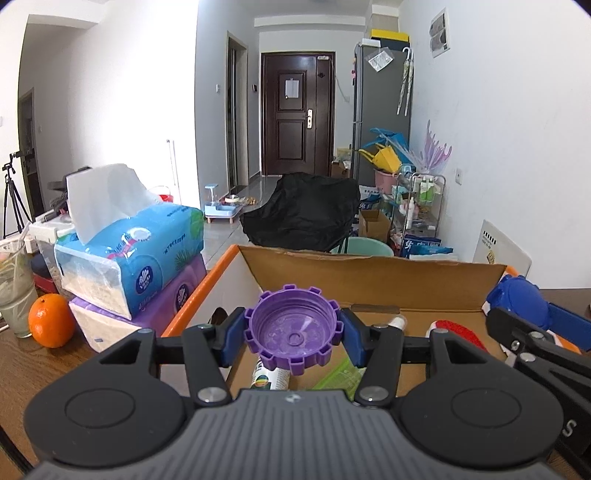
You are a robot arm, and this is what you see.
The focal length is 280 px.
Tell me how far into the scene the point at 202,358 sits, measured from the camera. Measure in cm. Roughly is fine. About 8 centimeters
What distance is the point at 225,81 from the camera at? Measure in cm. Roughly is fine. About 268 centimeters
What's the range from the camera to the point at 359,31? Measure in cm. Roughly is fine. About 321 centimeters
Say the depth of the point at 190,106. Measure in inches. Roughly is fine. About 82 inches
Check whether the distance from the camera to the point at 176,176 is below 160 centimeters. No
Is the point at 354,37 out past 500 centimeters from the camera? No
